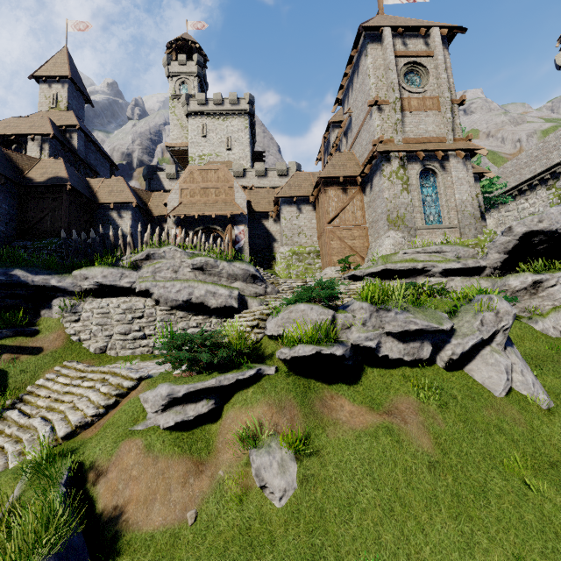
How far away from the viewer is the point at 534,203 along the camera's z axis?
81.6 ft

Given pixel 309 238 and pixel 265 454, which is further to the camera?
pixel 309 238

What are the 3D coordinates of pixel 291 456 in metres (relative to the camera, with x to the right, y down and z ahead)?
(0.24, 3.89, 6.21)

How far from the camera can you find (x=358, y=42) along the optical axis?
19.8 meters

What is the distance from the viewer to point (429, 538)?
5.09 metres

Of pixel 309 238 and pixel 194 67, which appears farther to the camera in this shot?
pixel 194 67

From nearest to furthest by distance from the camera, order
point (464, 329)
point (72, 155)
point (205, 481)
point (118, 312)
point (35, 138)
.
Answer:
point (205, 481) → point (464, 329) → point (118, 312) → point (35, 138) → point (72, 155)

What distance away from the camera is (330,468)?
6082 millimetres

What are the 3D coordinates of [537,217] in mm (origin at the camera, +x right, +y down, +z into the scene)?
(11723, -2856, 12781)

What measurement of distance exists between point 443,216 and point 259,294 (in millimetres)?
12709

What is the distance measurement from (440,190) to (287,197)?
11.0 metres

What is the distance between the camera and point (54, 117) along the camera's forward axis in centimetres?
2708

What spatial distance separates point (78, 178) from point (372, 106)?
73.7 feet

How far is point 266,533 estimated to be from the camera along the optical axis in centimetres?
517

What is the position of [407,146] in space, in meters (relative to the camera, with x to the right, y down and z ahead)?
(8.00, -8.44, 17.72)

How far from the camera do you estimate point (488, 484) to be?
19.1ft

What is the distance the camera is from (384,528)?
5227mm

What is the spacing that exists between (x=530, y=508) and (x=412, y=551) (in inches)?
102

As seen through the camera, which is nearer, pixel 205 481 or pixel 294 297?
pixel 205 481

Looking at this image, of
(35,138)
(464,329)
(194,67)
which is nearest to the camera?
(464,329)

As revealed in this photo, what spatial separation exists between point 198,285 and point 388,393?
931 cm

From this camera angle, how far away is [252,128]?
50.3m

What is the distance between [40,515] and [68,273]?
38.2ft
